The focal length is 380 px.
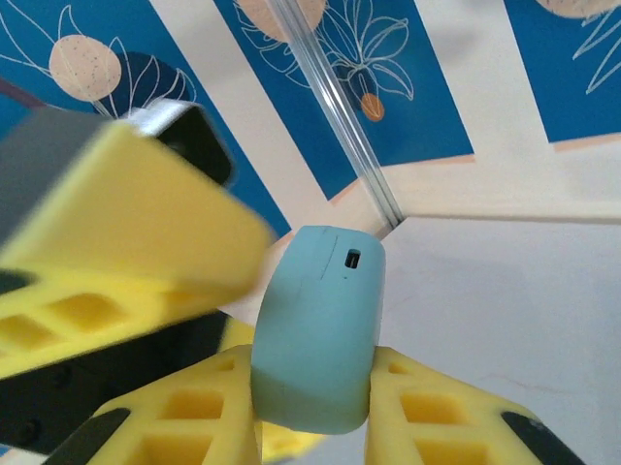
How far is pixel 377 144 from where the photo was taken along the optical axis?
0.83 metres

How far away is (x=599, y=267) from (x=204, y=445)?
1.837ft

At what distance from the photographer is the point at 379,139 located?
0.81 metres

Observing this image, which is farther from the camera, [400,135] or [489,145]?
[400,135]

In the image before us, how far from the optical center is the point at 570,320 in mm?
428

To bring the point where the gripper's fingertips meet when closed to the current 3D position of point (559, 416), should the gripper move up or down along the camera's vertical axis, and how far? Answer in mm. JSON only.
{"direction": "down", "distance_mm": 137}

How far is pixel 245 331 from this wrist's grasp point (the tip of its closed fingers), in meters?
0.06

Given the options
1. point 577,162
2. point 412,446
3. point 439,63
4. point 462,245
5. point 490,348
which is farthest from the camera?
point 462,245

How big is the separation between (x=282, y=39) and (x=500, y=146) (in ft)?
1.55

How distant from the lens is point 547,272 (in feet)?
1.66

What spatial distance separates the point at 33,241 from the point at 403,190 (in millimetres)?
843

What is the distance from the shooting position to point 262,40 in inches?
29.51

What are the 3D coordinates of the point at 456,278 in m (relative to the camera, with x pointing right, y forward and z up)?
(0.234, 0.594, -0.075)

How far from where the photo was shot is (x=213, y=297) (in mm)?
72

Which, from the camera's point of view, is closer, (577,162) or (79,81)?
(577,162)

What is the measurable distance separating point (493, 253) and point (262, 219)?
42.7cm

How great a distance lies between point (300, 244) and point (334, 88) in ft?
2.54

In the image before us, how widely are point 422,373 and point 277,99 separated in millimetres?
761

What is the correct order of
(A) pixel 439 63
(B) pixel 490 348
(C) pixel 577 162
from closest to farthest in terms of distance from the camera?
(B) pixel 490 348
(C) pixel 577 162
(A) pixel 439 63

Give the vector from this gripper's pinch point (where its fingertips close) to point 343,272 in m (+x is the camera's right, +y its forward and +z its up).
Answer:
(0.007, -0.003, 0.024)

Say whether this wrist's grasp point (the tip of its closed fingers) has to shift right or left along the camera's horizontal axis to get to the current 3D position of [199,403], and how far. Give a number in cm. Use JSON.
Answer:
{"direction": "left", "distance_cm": 2.2}

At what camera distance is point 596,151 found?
49.7 cm

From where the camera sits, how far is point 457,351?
472mm

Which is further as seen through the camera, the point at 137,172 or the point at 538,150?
the point at 538,150

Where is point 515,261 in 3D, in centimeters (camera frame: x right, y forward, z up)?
(30.8, 55.8, -4.4)

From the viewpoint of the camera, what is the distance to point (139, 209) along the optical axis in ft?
0.20

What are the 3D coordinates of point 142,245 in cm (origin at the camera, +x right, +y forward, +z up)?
(-2.6, 6.1, -0.2)
